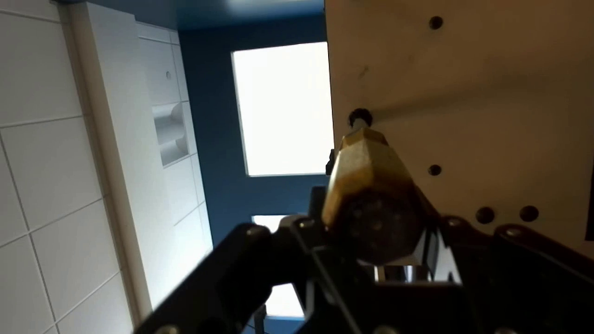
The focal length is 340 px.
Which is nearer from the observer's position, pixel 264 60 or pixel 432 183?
pixel 432 183

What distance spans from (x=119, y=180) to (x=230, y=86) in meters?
1.767

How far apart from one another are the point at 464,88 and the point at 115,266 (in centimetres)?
330.4

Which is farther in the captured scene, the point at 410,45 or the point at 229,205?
the point at 229,205

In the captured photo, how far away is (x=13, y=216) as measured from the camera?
214.8 centimetres

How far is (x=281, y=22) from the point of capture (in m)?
3.831

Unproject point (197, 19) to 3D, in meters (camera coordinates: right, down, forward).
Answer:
(-1.009, -1.463, 3.364)

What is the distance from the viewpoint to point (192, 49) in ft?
13.146

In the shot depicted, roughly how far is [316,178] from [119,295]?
2.405 meters

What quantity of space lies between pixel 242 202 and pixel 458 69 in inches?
165.92

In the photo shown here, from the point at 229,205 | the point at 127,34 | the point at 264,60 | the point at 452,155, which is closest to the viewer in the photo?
the point at 452,155

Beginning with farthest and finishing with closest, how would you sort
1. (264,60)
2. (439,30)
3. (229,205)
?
(229,205)
(264,60)
(439,30)

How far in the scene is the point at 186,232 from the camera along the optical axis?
159.54 inches

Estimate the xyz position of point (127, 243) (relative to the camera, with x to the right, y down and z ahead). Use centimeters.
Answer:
(-153.9, 68.1, 305.4)

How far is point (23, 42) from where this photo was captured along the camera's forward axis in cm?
221.9

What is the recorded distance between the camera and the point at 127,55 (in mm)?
2928

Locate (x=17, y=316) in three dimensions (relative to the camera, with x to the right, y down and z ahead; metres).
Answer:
(-1.788, 0.945, 2.167)

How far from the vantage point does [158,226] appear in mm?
3350

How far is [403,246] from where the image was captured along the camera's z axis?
0.131m

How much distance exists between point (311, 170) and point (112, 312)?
8.215 feet

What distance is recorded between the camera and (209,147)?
4.330 meters

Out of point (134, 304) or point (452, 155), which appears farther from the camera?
point (134, 304)

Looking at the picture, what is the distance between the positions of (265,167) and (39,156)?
240.5 centimetres
